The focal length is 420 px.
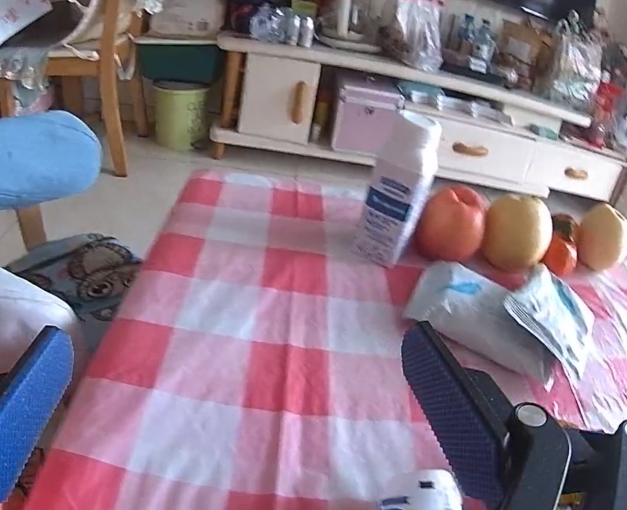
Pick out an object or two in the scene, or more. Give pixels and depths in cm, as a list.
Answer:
- blue cushioned stool (17,163): 47.0 cm
- desk (238,377): 26.5 cm
- pale green bin (179,114): 139.2 cm
- long cream media cabinet (478,148): 143.5 cm

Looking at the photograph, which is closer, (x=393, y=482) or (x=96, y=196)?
(x=393, y=482)

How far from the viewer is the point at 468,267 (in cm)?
41.6

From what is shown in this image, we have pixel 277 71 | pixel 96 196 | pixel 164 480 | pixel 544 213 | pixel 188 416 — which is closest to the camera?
pixel 164 480

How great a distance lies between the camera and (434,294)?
34.0 centimetres

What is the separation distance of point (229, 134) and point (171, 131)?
0.232 m

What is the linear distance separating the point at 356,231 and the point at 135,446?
11.68 inches

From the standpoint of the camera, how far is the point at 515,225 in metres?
0.390

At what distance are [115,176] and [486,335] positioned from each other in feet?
4.254

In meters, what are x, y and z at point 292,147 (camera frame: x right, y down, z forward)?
(-0.068, -0.366, 1.415)

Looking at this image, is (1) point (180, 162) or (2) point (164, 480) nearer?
(2) point (164, 480)

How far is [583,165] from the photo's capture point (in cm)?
148.1

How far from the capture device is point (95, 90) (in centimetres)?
154.1

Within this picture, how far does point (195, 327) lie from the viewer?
291mm

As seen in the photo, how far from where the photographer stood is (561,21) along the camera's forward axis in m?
1.272

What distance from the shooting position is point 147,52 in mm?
1288

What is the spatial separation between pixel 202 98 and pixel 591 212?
129.6cm

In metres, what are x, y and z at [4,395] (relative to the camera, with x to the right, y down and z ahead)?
(-0.061, 0.031, 0.067)
